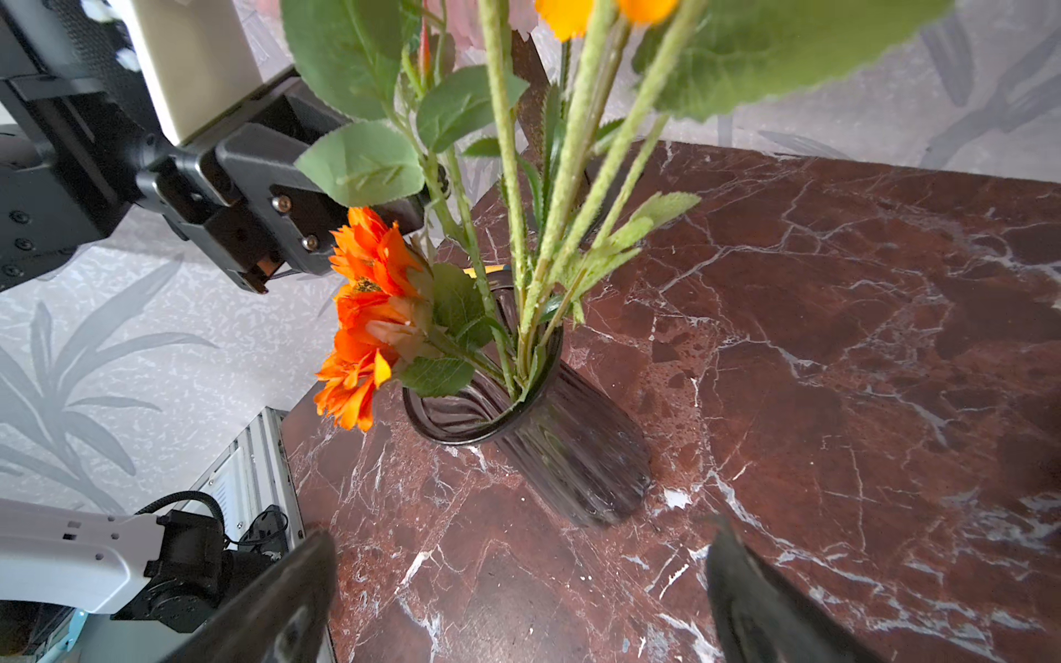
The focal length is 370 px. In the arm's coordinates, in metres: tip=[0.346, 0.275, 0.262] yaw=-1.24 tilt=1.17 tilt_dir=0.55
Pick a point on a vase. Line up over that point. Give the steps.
Vase: pixel (569, 438)
Spot straight below the gripper: (678, 610)
Error right in the picture ~ -0.025 m
Error up in the picture ~ 0.074 m
Picture right, in the arm's axes = (cos(yaw), sin(yaw)) = (cos(-1.24), sin(-1.24)) = (0.325, -0.946)
Picture up, in the arm's axes = (-sin(yaw), cos(yaw)) = (0.946, 0.325)
Move = error right * picture right + error up * picture up = -0.025 * (0.325, -0.946) + 0.074 * (0.946, 0.325) = (0.062, 0.048) m
New position = tip + move = (0.346, 0.275) + (0.062, 0.048) = (0.408, 0.323) m
Length of the move = sqrt(0.062**2 + 0.048**2) = 0.078 m
Lined up before moving (within 0.02 m)? 0.078 >= 0.02, so no
